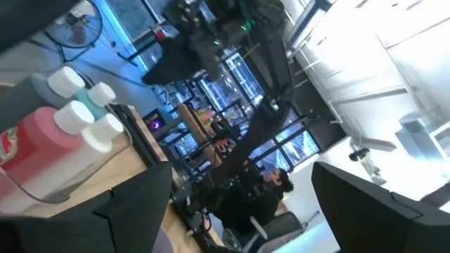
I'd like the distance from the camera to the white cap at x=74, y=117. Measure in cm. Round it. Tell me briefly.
Depth: 21 cm.
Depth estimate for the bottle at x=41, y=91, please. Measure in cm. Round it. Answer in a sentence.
The camera is 23 cm from the bottle at x=41, y=91.
